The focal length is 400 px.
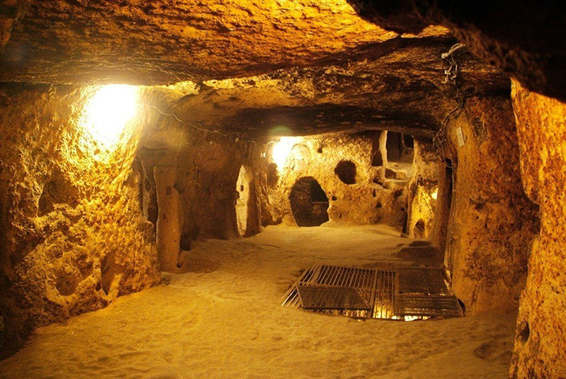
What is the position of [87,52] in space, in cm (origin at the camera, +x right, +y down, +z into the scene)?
(-126, -88, 256)

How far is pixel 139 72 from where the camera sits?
3.10 m

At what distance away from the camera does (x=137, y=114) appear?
484 centimetres

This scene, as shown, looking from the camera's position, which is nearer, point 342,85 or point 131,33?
point 131,33

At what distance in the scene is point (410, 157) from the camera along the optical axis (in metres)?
20.7

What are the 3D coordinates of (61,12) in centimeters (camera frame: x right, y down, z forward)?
(-109, -87, 196)

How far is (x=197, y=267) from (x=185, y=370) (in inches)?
137

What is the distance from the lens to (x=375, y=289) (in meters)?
5.63

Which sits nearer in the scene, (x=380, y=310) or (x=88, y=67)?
(x=88, y=67)

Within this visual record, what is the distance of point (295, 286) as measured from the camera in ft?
18.9

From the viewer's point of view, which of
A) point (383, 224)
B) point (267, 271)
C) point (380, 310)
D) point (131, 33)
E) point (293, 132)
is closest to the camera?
point (131, 33)

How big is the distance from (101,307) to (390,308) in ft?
11.2

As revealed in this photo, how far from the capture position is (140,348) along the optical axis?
11.8ft

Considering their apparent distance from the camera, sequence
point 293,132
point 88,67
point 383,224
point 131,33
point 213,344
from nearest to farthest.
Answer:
point 131,33 < point 88,67 < point 213,344 < point 293,132 < point 383,224

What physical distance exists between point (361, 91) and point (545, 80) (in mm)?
4079

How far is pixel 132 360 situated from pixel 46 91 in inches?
97.0

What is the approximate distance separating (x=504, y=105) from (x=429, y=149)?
19.7ft

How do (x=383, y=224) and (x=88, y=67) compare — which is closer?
(x=88, y=67)

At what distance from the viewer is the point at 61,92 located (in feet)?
11.9

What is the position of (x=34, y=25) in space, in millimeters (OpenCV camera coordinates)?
(-1300, -860, 2072)

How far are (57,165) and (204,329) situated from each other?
217 cm

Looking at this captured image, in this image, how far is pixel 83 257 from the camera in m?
4.13

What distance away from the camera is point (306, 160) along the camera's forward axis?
13234 mm
